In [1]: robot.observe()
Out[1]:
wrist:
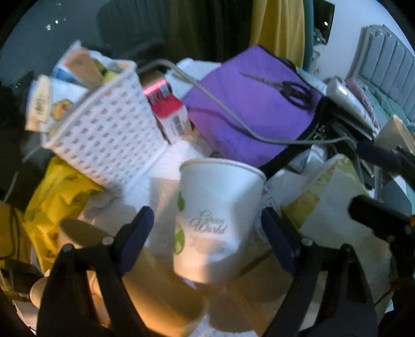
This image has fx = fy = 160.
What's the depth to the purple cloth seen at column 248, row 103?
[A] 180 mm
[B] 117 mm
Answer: [A]
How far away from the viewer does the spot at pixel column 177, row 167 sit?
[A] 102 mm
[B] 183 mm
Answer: [B]
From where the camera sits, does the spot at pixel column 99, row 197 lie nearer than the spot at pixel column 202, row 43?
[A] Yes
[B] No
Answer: [A]
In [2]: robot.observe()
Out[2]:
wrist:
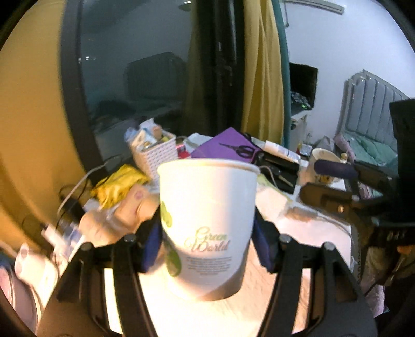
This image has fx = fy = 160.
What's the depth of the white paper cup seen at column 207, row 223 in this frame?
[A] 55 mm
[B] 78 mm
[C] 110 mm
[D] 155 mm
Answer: [B]
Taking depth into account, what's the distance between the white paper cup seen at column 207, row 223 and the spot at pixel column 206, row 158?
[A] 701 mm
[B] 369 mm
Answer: [B]
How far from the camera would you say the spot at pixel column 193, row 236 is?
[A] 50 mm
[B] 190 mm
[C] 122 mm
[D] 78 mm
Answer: [D]
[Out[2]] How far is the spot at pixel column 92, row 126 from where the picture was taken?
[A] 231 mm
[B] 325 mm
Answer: [B]
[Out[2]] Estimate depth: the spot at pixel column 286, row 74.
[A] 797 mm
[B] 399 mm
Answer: [A]
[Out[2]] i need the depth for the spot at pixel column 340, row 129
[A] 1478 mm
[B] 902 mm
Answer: [A]
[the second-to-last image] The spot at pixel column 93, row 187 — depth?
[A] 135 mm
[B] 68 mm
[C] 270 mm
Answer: [A]
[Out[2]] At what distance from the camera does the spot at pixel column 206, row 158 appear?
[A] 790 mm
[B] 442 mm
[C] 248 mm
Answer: [B]
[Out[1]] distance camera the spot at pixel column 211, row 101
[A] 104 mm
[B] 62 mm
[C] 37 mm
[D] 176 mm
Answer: [D]
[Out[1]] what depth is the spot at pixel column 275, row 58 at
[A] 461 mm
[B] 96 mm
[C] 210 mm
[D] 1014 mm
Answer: [C]
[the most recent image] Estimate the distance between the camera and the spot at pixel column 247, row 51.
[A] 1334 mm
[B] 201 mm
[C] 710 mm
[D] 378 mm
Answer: [C]
